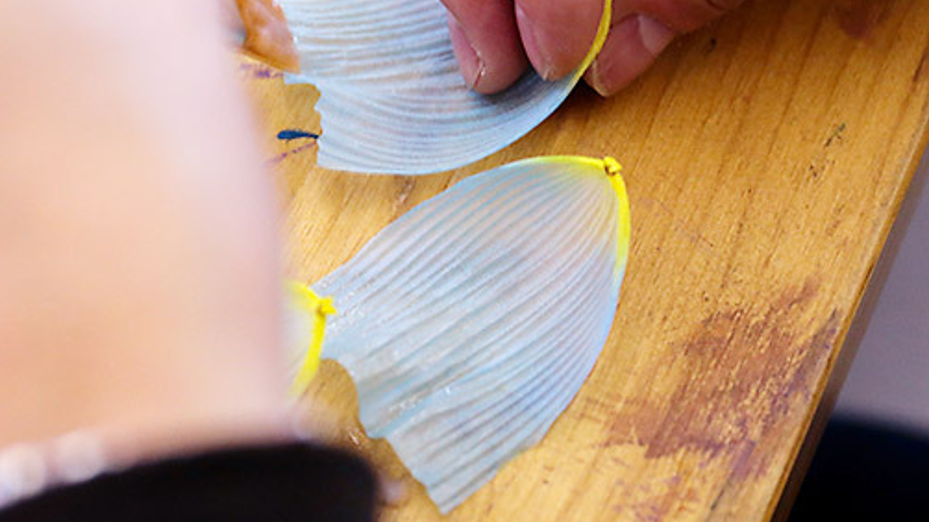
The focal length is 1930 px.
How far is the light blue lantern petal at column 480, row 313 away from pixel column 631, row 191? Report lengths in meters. 0.04 m
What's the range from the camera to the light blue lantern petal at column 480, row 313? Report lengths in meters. 0.34 m
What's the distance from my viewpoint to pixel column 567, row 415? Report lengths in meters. 0.32 m
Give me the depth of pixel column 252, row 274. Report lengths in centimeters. 21 cm
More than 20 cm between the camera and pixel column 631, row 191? Yes
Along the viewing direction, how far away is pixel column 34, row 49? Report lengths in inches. 8 in
